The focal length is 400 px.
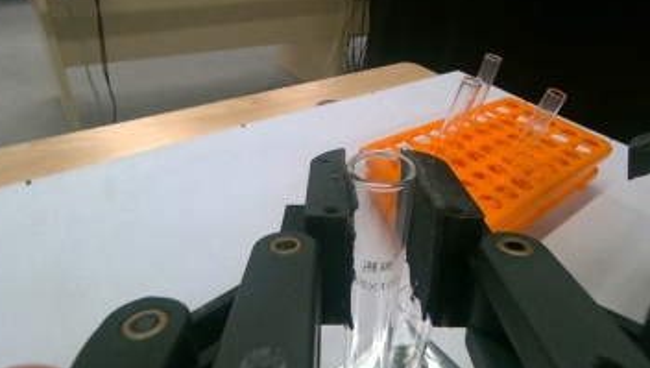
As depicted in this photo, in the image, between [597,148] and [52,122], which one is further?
[52,122]

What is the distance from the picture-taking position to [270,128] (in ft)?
1.46

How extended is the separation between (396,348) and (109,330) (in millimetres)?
72

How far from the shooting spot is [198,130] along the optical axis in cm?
46.7

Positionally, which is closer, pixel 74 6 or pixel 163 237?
pixel 163 237

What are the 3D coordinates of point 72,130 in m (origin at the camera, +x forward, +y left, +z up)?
(1.507, 0.940, 0.200)

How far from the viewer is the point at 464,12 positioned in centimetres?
129.3

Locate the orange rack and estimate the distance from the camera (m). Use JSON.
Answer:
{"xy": [541, 156], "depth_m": 0.356}

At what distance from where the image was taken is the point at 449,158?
1.109 feet

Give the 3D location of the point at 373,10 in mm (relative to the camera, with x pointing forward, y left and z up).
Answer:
(1478, -183, 646)

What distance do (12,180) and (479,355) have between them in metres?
0.42

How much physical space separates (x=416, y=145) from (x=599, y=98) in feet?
3.06

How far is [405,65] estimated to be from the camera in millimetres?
716

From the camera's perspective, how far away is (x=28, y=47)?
2339mm

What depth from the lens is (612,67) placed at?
973mm

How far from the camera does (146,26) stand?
1.42 meters

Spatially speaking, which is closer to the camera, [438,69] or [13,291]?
[13,291]

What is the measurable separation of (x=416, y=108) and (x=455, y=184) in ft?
1.49
